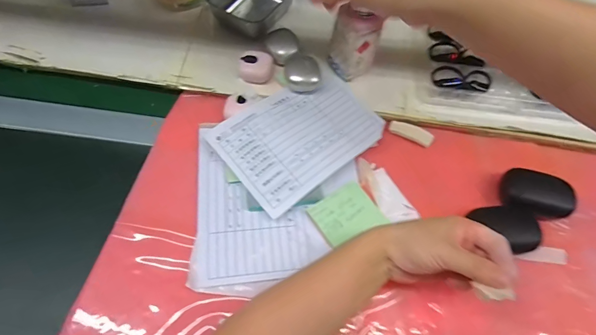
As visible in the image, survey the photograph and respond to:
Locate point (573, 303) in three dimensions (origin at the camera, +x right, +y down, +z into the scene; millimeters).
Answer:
(313, 155, 386)

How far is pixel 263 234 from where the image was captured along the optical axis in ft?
1.30

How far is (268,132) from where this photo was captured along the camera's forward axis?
0.44 m

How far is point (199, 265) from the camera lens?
0.37 metres

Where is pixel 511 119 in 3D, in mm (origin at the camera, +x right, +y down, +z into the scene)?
(310, -70, 491)

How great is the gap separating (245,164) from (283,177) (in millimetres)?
51

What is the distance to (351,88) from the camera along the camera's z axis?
501 mm

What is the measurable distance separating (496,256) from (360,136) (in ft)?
0.72

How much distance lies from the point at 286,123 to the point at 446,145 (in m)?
0.23

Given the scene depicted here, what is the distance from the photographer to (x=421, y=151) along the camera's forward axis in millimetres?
473

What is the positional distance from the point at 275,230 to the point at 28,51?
18.23 inches

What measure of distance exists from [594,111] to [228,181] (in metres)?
0.36

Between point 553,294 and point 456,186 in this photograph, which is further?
point 456,186

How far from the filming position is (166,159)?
0.44 metres

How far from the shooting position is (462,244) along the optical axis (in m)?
0.32

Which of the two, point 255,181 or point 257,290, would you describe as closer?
point 257,290

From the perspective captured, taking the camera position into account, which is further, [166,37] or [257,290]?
[166,37]

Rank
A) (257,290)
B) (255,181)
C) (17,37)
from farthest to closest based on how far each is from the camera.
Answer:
(17,37) > (255,181) > (257,290)

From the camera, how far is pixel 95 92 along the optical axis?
50.8 centimetres

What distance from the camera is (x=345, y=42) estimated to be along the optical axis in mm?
452

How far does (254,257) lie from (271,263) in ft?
0.06

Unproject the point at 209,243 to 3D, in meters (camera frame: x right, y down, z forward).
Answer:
(-0.100, 0.086, 0.382)

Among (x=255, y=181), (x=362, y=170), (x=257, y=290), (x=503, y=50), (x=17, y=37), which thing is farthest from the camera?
(x=17, y=37)
